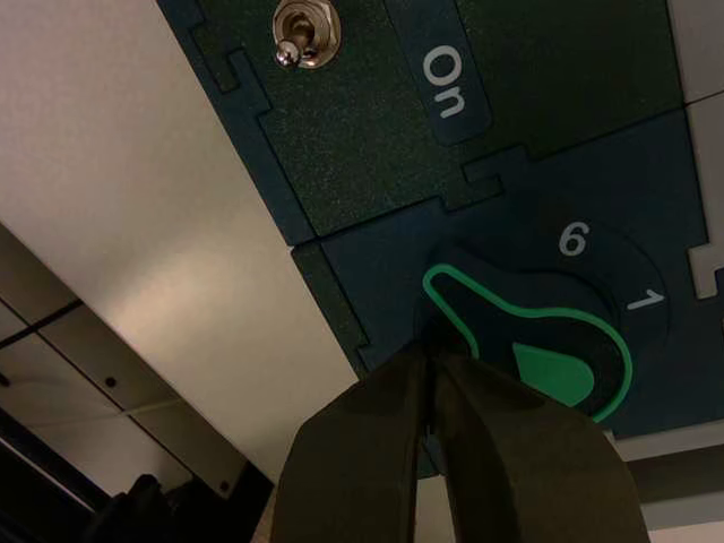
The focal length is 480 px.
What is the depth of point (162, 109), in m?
0.216
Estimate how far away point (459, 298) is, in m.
0.126
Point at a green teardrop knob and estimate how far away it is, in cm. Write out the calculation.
Location: (552, 360)
Edge pixels: (423, 281), (630, 384)
Size in the image = √((630 - 423)² + (384 - 281)²) = 231 px
True size ≈ 5.9 cm
Depth = focal length × true size / size in the image = 480 × 5.9 / 231 = 12.3 cm
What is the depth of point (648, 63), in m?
0.109
